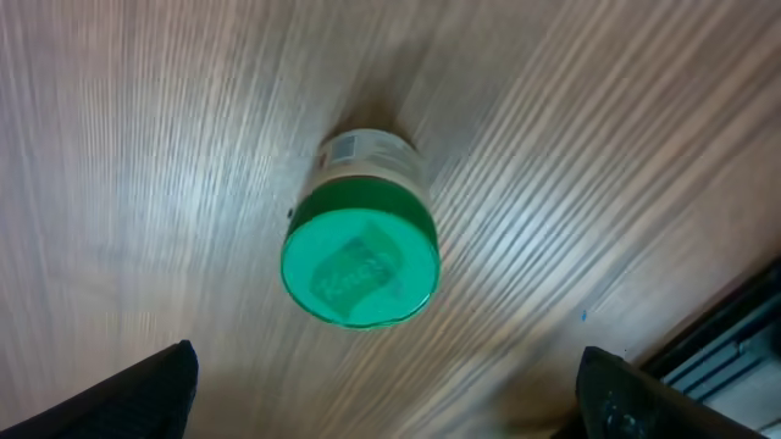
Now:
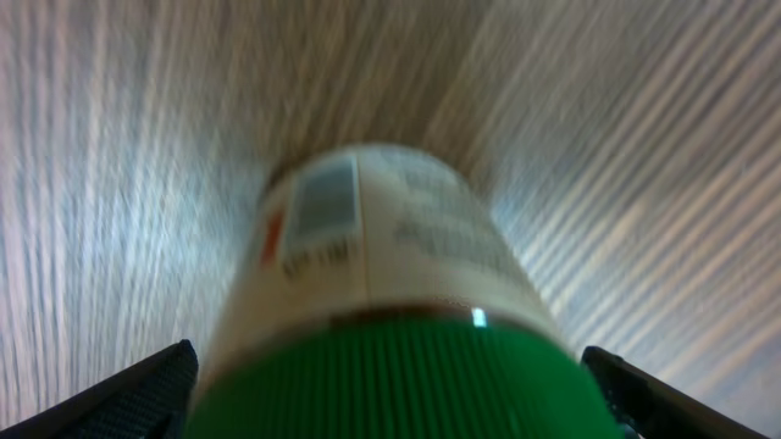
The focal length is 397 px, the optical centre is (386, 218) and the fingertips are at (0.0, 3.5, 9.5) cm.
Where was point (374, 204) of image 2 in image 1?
[360, 150]
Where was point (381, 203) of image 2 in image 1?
[363, 150]
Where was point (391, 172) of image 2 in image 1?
[373, 141]
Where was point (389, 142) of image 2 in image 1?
[377, 128]
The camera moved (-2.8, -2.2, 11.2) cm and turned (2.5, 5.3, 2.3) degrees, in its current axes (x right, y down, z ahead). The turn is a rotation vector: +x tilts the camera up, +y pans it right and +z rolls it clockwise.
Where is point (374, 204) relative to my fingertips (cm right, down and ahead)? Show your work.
Match in image 1: (360, 150)
Lens distortion: small
With the camera's turn undone = (360, 150) rotated by (-2.5, -5.3, -2.3) degrees = (321, 169)
Disparity in x = 321 - 374 = -53 px
Pixels from centre = 321 - 386 = -65 px
Depth = (focal length * move right - pixels from centre * move ahead) / disparity = (397 * (-2.8) - (-65) * 11.2) / (-53) = (-1111.6 - (-728)) / (-53) = -383.6 / (-53) = 7.2 cm
Right of the camera = (x - centre x) * depth / focal length = (374 - 386) * 7.2 / 397 = -0.2 cm
Down from the camera = (y - centre y) * depth / focal length = (204 - 218) * 7.2 / 397 = -0.3 cm
Offset = (right, down, depth) - fingertips = (-0.2, -0.3, 7.2) - (0.0, 3.5, 9.5) = (-0.2, -3.8, -2.3) cm
Would closing now pinch that exact spot? no
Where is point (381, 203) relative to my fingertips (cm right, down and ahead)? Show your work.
Match in image 1: (363, 150)
Lens distortion: small
With the camera's turn undone = (363, 150) rotated by (-2.5, -5.3, -2.3) degrees = (324, 169)
Disparity in x = 324 - 381 = -57 px
Pixels from centre = 324 - 386 = -62 px
Depth = (focal length * move right - pixels from centre * move ahead) / disparity = (397 * (-2.8) - (-62) * 11.2) / (-57) = (-1111.6 - (-694.4)) / (-57) = -417.2 / (-57) = 7.3 cm
Right of the camera = (x - centre x) * depth / focal length = (381 - 386) * 7.3 / 397 = -0.1 cm
Down from the camera = (y - centre y) * depth / focal length = (203 - 218) * 7.3 / 397 = -0.3 cm
Offset = (right, down, depth) - fingertips = (-0.1, -0.3, 7.3) - (0.0, 3.5, 9.5) = (-0.1, -3.8, -2.2) cm
Would closing now pinch that exact spot? no
